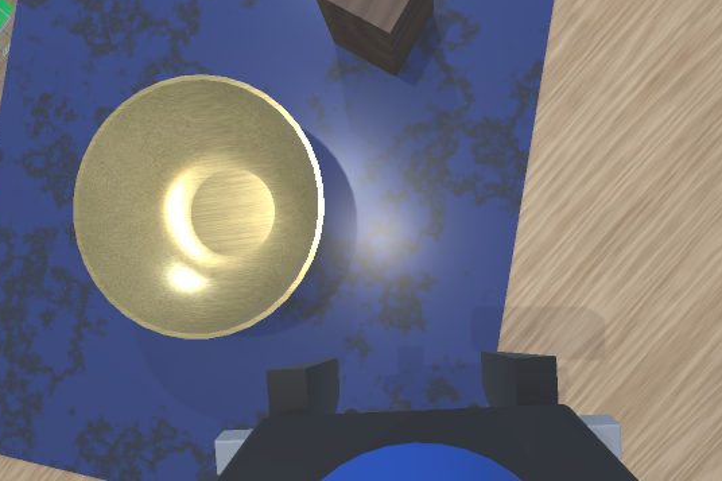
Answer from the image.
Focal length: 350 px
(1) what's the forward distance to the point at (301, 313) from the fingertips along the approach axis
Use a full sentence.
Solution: The remaining forward travel before the fingers are even with the point at (301, 313) is 0.090 m.
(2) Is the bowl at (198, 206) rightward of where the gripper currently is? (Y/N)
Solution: N
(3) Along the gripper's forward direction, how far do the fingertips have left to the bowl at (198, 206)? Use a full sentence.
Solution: The bowl at (198, 206) lies ahead of the gripper tips, along the gripper axis, by 0.093 m.
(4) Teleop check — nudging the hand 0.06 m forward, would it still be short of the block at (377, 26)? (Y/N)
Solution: N
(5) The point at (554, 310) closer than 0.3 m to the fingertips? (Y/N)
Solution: Y
